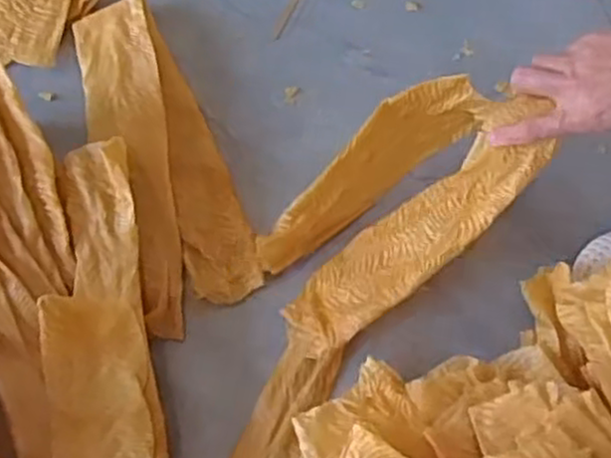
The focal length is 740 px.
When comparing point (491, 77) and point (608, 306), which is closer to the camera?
point (608, 306)

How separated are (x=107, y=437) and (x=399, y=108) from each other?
13.63 inches

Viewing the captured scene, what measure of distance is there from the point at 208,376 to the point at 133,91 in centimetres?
26.5

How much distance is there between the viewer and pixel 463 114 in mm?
626

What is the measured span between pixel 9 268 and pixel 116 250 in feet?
0.275

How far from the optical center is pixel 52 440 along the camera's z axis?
0.544 metres

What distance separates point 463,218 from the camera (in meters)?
0.571

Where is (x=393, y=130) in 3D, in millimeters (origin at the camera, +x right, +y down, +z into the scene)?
(74, -84, 626)

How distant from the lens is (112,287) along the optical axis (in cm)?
58.2

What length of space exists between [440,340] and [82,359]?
0.957 ft

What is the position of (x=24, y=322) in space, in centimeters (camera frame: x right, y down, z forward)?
(-21.9, 7.2, 57.2)

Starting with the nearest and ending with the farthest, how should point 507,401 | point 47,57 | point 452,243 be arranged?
point 507,401, point 452,243, point 47,57

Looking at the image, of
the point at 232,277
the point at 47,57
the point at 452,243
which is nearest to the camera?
the point at 452,243

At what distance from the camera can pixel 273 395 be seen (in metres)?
0.600

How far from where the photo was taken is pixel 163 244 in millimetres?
623

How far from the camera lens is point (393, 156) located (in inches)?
25.04

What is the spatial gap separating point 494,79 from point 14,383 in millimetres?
493

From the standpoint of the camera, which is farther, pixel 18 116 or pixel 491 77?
pixel 491 77

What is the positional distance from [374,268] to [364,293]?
0.022 m

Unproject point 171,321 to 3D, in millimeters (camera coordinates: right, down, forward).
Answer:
(-111, 75, 616)

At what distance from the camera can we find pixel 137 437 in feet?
1.810

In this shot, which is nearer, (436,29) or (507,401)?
(507,401)

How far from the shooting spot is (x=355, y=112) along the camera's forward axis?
68.9cm
